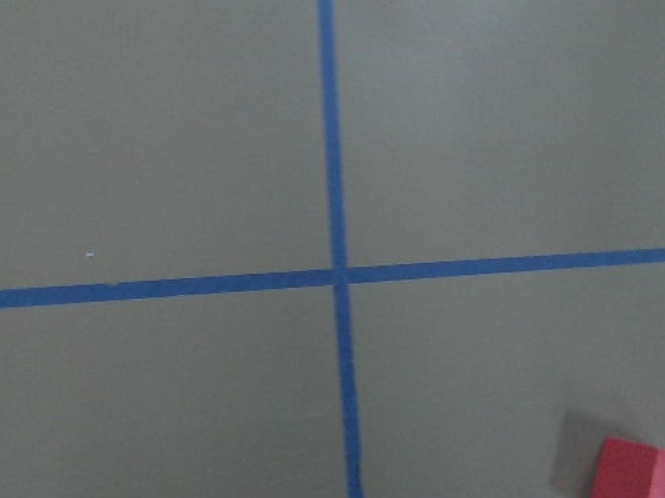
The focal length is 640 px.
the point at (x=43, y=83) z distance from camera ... 34.5 centimetres
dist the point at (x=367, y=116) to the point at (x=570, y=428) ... 22.6 centimetres
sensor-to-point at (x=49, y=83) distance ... 34.5 centimetres
